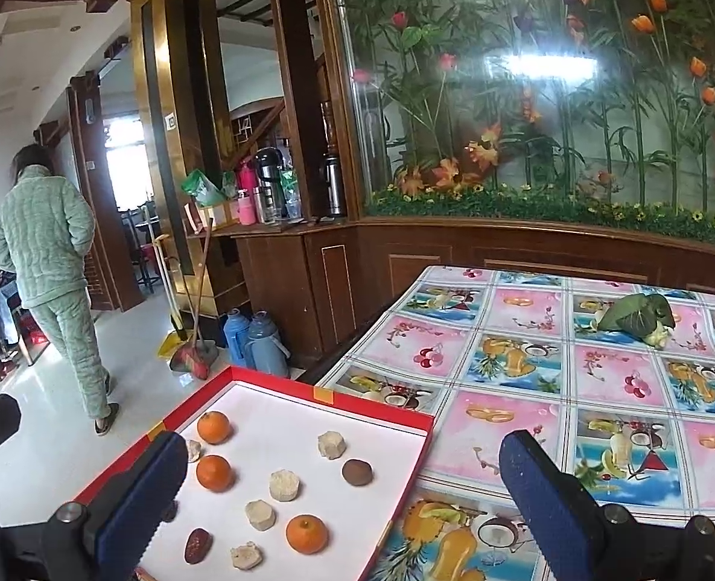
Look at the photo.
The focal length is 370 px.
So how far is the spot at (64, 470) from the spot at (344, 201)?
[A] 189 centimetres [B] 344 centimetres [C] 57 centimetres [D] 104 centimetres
A
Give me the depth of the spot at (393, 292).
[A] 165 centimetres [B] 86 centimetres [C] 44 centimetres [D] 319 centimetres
A
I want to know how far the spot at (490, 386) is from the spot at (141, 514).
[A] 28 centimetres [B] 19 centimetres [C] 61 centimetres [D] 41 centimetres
D
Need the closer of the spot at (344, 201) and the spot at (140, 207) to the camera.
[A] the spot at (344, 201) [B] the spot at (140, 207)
A
